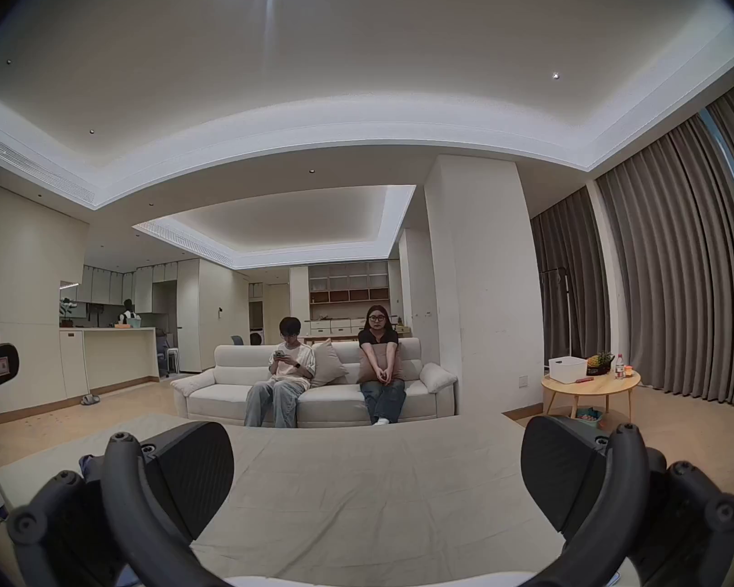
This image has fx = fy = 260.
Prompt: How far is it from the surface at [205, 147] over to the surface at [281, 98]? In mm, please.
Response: Approximately 890 mm.

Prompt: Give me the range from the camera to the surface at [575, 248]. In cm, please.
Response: 264.8 cm from the camera.

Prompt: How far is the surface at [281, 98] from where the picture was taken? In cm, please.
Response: Around 161.7 cm.

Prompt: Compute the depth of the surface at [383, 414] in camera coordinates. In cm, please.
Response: It's about 172.6 cm away.

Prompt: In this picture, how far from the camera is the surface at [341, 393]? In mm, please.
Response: Looks like 2082 mm.

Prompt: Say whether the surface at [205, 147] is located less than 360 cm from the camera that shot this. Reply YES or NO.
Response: YES

